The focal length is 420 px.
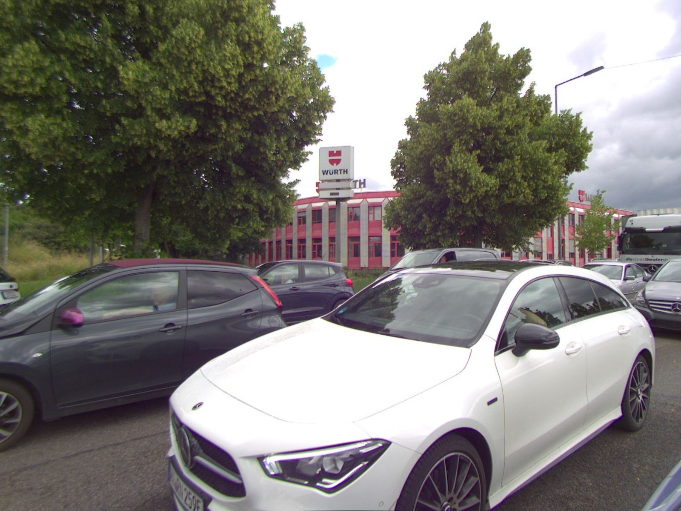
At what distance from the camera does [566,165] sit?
56.7 ft

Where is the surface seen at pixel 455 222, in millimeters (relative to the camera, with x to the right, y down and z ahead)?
(5287, -1444, 19193)

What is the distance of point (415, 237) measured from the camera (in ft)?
66.5

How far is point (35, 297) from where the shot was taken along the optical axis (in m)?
4.57

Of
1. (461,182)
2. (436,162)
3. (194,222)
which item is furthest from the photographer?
(436,162)

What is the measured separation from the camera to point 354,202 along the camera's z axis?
4082 cm

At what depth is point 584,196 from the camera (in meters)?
47.8

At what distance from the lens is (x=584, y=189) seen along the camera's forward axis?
47911 mm

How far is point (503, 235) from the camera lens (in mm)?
19841

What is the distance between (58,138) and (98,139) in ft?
5.56

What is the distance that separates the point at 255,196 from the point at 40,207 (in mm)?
6181

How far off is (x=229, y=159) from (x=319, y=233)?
31490mm

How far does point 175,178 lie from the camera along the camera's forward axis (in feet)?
33.7

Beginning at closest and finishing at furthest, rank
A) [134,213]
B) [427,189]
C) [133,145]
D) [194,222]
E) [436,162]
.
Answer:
[133,145]
[134,213]
[194,222]
[436,162]
[427,189]

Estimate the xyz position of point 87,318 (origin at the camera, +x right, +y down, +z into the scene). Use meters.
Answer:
(-2.22, 0.54, 3.82)

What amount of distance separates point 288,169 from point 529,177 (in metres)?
10.2

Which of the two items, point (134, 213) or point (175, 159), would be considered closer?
point (175, 159)

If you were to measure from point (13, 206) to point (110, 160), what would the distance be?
2.97 metres

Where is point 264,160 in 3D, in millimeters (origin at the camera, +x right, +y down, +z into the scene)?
(-1983, -2419, 11212)

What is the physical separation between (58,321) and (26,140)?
23.0ft

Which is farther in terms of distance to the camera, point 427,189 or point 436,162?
point 427,189

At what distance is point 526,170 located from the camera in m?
16.8
